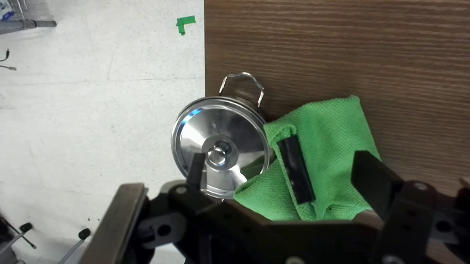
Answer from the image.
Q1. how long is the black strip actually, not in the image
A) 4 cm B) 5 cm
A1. B)

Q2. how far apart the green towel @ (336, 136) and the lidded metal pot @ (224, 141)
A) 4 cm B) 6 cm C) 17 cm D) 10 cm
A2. D)

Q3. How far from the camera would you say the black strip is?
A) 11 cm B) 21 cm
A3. B)

